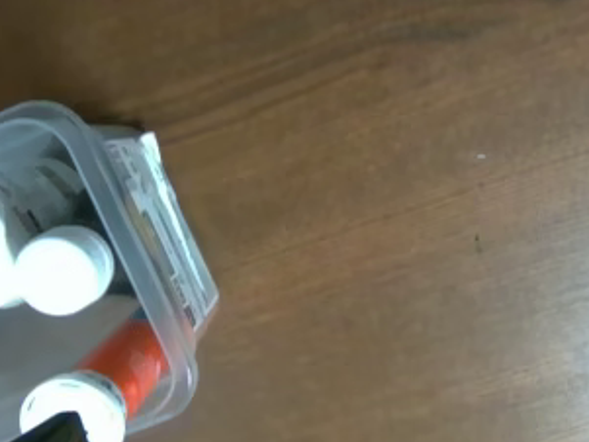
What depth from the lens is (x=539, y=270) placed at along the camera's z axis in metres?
0.322

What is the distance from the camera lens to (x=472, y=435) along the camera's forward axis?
0.344 meters

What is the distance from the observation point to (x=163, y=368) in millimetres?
265

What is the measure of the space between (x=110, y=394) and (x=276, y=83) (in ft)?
0.564

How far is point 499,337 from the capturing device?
332mm

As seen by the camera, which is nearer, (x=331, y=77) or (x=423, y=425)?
(x=331, y=77)

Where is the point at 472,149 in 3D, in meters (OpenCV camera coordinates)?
(0.090, -0.036, 0.315)

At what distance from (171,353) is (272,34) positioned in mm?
163

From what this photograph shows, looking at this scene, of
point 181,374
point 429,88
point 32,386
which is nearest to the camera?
point 181,374

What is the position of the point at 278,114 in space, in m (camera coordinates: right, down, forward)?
(-0.007, -0.054, 0.325)

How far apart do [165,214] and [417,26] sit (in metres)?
0.155

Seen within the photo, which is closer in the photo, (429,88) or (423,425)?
(429,88)

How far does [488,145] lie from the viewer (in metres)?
0.314

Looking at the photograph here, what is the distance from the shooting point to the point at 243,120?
32.8 centimetres

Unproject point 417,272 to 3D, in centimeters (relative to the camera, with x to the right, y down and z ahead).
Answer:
(6.5, 2.7, 33.1)

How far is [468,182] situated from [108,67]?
0.635 feet

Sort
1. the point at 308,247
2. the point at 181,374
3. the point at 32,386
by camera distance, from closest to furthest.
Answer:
the point at 181,374, the point at 308,247, the point at 32,386

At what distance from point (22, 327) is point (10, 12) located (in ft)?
0.557

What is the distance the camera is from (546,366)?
0.331 meters

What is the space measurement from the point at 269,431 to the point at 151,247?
0.484 feet

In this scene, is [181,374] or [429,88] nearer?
[181,374]

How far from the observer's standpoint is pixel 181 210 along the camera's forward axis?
0.339 meters

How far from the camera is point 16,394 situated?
37.6 centimetres
